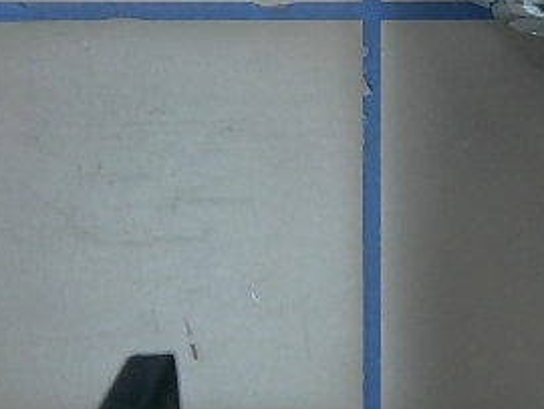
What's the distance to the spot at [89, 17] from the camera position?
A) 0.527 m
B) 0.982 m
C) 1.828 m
A)
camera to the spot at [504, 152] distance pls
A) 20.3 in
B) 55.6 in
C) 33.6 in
A)
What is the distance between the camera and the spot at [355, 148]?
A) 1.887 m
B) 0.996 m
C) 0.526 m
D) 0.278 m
C)
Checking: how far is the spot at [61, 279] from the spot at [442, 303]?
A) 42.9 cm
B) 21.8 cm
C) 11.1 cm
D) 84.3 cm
B)
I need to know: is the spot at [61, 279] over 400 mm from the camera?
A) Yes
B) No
A)
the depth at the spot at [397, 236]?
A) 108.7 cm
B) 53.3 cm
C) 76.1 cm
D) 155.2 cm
B)
